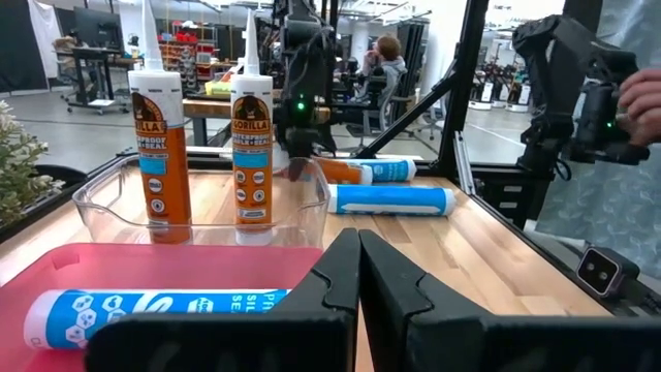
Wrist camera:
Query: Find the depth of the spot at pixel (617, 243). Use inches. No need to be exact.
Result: Around 95in.
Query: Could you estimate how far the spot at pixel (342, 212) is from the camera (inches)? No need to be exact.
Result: Around 23in.
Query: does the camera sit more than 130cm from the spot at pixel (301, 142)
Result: Nope.
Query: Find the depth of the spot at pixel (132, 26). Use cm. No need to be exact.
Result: Around 489cm.
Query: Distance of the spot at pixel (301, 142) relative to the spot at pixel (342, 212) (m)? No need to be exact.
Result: Around 0.14m.
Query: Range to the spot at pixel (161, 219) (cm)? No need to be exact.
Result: Around 39cm.
